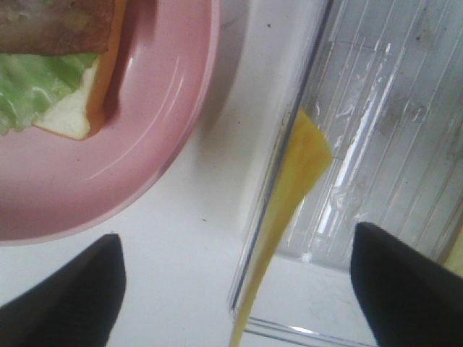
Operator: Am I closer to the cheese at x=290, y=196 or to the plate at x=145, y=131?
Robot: the cheese
